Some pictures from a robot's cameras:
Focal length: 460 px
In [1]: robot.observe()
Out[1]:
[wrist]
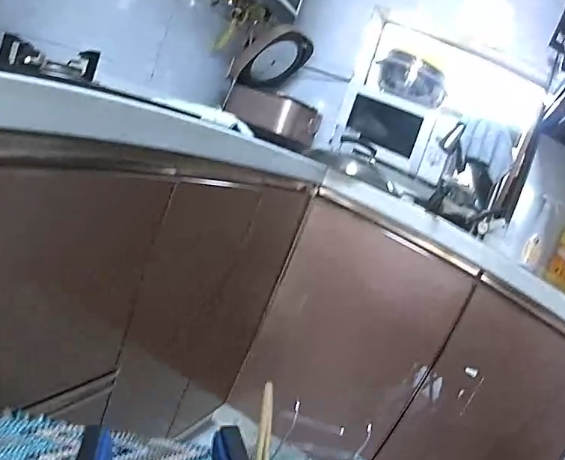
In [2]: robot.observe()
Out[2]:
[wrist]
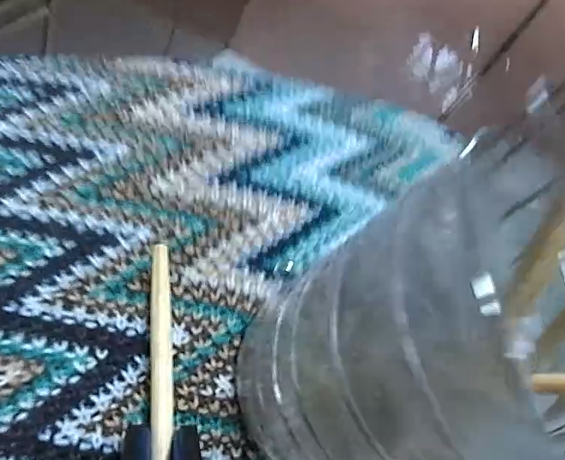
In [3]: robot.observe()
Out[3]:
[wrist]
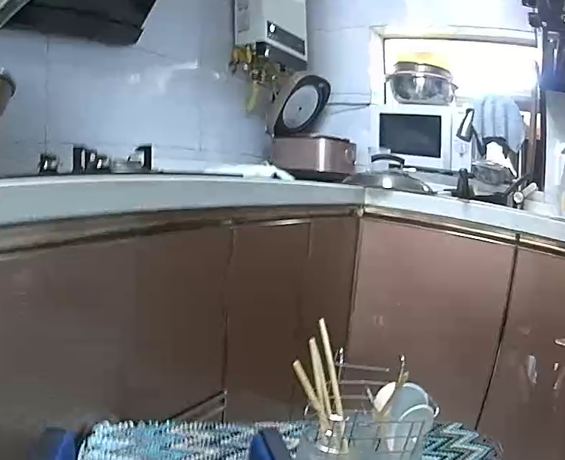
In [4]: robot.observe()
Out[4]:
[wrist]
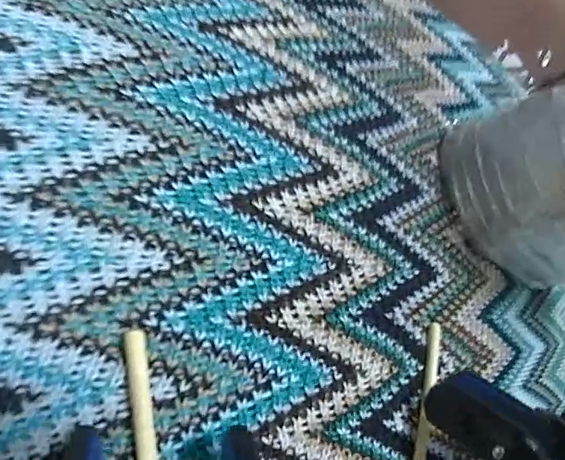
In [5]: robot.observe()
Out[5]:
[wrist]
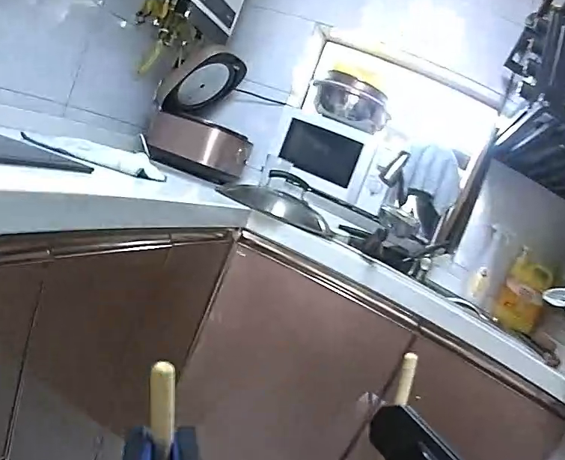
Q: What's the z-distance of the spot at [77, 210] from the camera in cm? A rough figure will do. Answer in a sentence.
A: I'd say 46 centimeters.
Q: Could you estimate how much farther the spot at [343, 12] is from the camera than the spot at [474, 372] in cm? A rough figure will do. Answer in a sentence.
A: The spot at [343, 12] sits 65 centimeters further back.
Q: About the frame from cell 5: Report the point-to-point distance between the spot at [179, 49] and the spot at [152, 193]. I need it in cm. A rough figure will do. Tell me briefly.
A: About 99 centimeters apart.
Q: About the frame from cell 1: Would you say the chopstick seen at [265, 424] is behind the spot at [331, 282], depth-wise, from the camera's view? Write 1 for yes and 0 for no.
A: 0
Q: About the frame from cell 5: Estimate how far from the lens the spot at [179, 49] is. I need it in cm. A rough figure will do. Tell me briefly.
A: 146 centimeters or so.
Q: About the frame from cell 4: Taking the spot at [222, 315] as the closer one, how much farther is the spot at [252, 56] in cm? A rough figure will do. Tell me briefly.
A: 4 centimeters more distance.
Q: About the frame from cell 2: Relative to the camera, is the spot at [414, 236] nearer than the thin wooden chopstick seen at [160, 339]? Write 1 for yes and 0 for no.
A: 1
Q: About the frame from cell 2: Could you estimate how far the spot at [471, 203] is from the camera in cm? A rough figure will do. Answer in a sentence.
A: I'd estimate 7 centimeters.
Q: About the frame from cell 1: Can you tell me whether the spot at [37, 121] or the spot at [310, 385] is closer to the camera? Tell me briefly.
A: Looks like the spot at [37, 121].
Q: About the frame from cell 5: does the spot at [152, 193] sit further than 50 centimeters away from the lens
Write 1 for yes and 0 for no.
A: 1
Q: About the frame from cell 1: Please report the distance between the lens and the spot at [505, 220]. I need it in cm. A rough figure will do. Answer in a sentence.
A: I'd say 149 centimeters.
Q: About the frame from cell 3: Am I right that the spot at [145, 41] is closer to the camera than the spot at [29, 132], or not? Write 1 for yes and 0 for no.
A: 0
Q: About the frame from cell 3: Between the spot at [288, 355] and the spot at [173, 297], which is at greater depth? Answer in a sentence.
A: The farther one is the spot at [288, 355].
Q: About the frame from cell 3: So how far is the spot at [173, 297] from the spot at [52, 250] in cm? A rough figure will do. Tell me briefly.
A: About 23 centimeters apart.
